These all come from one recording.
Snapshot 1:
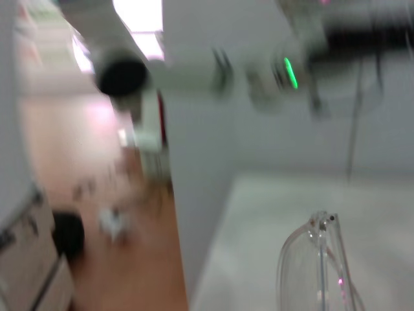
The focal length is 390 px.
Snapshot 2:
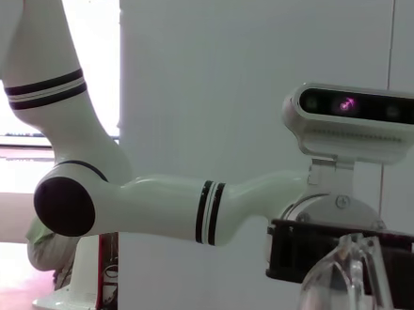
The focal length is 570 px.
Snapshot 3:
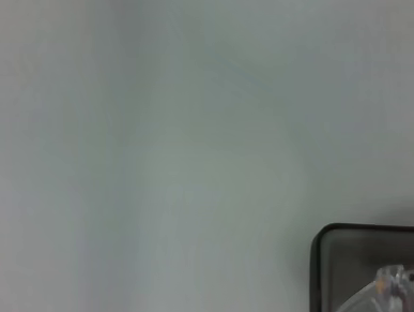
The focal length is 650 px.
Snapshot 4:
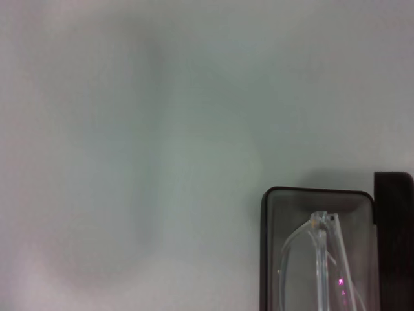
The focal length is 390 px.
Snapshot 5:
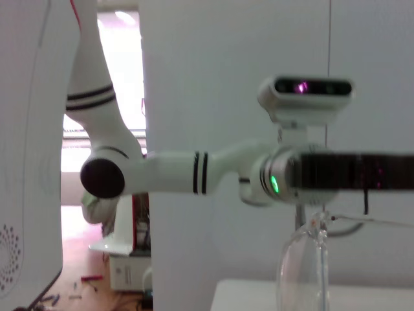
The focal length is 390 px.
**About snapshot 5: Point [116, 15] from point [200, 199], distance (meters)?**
2.59 metres

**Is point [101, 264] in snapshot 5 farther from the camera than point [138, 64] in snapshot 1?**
yep

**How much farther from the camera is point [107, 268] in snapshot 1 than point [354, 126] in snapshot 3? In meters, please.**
1.18 metres

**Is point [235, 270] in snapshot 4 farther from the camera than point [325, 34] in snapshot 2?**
nope

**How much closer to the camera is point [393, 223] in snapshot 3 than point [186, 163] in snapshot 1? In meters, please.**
0.52 metres

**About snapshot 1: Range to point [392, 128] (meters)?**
0.68 metres

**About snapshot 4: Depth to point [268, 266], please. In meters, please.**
0.25 metres

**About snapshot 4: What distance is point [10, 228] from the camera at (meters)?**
0.25 metres

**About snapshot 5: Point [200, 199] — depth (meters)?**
0.78 metres

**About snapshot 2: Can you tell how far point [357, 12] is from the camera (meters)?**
0.70 metres

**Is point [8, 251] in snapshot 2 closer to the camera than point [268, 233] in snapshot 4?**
nope

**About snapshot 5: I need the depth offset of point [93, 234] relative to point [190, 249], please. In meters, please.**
1.74 metres

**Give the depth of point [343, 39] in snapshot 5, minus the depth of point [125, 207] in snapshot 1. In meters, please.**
-1.10 metres

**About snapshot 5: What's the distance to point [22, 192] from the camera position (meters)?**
0.27 metres

